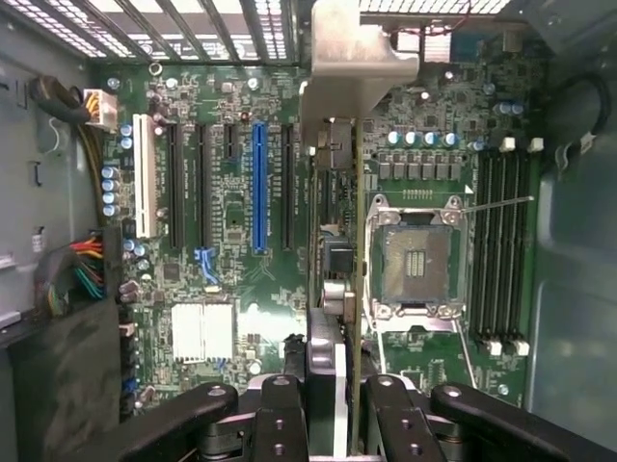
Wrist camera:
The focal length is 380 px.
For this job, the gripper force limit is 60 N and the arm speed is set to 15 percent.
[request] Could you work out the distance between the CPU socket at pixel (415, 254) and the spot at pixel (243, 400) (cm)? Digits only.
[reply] 20.8
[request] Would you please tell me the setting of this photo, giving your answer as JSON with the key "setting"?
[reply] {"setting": "inside an open computer case"}
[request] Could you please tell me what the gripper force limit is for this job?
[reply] The gripper force limit is 60 N.
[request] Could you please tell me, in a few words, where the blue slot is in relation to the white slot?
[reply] To the right of it
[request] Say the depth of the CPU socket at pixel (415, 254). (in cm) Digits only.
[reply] 28.4
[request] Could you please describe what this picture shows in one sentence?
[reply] A black gripper holds a card with a metal bracket on end above a green circuit board full of slots and connectors.
